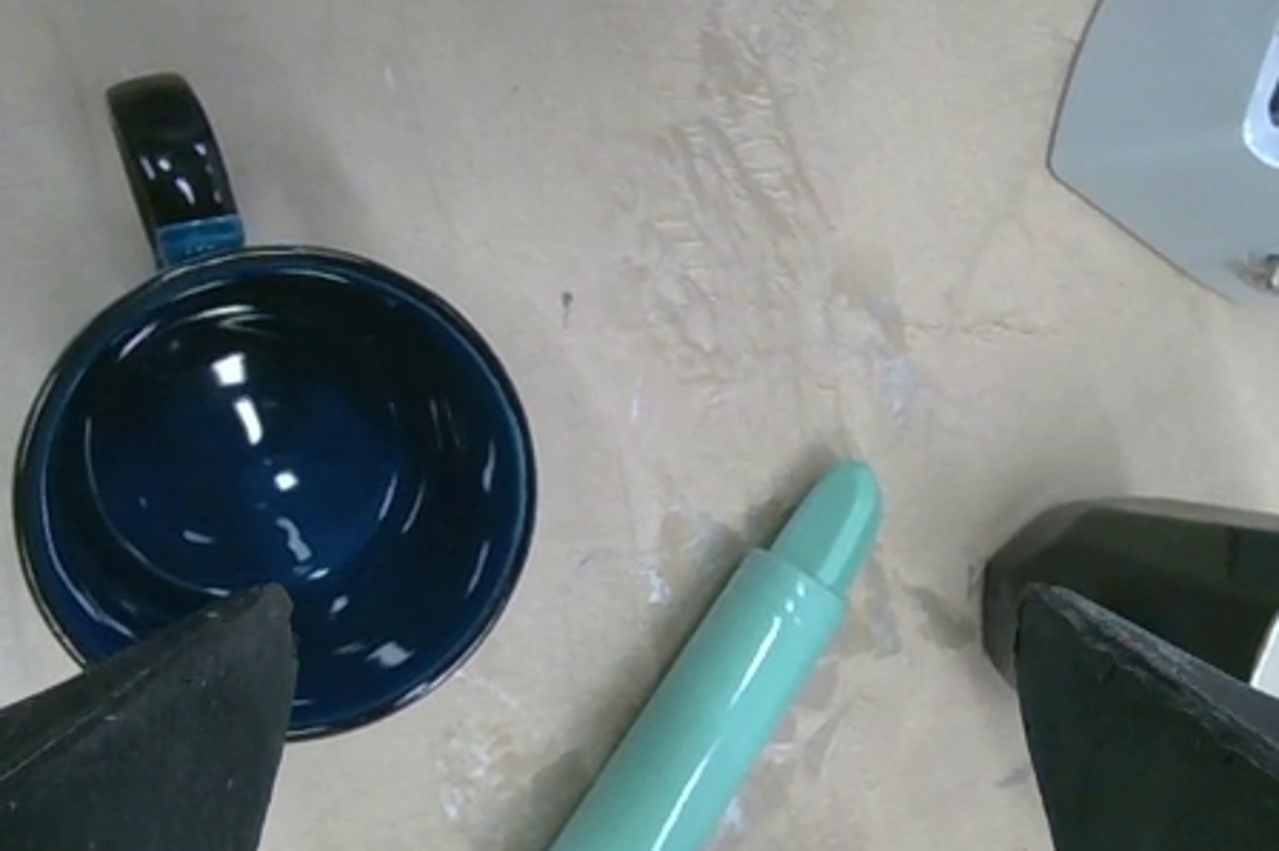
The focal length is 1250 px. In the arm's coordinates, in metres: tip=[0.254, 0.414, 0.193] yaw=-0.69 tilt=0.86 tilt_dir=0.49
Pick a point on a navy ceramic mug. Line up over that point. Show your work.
Navy ceramic mug: pixel (278, 478)
Where the gripper would land: (386, 560)
Error right in the picture ≈ -0.021 m
Error up in the picture ≈ 0.018 m
Picture right, in the arm's axes = (cos(yaw), sin(yaw)) = (cos(-0.69), sin(-0.69)) = (0.771, -0.637)
Picture up, in the arm's axes = (-sin(yaw), cos(yaw)) = (0.637, 0.771)
Move = error right × picture right + error up × picture up = -0.021 × (0.771, -0.637) + 0.018 × (0.637, 0.771) = (-0.005, 0.027) m
Goal = tip + move = (0.254, 0.414) + (-0.005, 0.027) = (0.249, 0.441) m
Length of the move = √((-0.005)² + 0.027²) = 0.027 m
Lined up before moving (within 0.02 m)? 0.027 ≥ 0.02, so no
